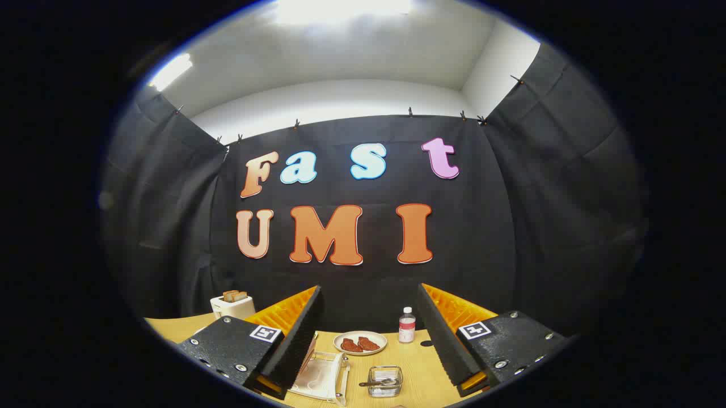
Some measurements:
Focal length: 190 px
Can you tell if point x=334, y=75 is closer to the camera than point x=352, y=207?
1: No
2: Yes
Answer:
1: No
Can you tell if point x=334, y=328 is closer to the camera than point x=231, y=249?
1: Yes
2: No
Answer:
1: Yes
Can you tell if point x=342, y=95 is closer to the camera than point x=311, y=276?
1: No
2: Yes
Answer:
1: No
